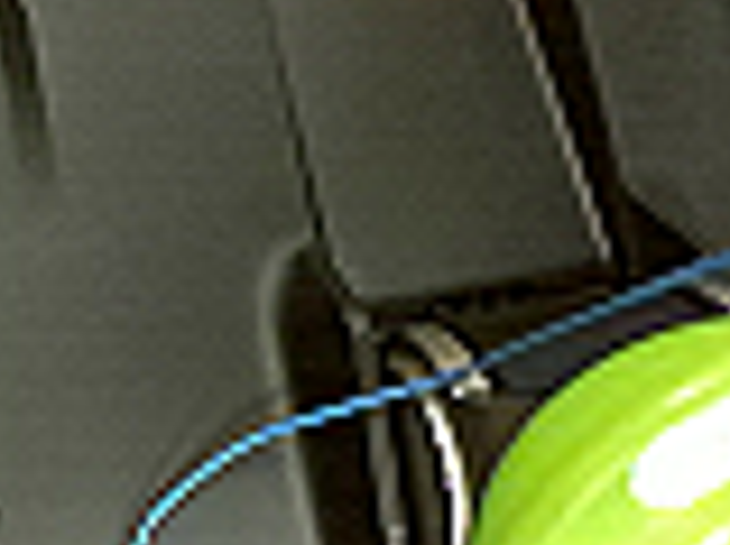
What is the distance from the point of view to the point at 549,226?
0.519 metres

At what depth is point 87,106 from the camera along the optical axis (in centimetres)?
41.2

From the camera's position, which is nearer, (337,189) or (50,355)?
(50,355)

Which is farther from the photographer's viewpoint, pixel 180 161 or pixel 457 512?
pixel 180 161

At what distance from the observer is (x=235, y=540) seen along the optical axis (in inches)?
15.17

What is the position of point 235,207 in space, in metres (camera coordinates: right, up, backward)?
(-0.066, 0.032, -0.421)

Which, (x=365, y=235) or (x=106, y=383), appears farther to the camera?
(x=365, y=235)

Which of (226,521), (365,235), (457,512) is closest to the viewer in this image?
(457,512)

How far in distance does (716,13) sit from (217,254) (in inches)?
14.28

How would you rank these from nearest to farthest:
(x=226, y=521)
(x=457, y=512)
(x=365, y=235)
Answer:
(x=457, y=512), (x=226, y=521), (x=365, y=235)

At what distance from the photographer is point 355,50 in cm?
51.0

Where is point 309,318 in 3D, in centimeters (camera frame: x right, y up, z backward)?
(-2.7, -2.3, -40.5)

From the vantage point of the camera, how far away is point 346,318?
1.244 feet

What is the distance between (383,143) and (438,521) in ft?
0.762

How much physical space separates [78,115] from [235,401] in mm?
162

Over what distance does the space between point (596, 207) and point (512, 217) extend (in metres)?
0.053

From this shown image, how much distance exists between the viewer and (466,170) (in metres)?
0.510

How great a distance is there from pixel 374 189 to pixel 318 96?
0.063 meters

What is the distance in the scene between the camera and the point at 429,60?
524 mm

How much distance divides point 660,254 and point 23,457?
14.08 inches

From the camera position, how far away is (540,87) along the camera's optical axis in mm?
540

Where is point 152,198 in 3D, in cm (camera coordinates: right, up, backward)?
(-10.6, 3.7, -41.1)

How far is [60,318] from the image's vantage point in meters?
0.388
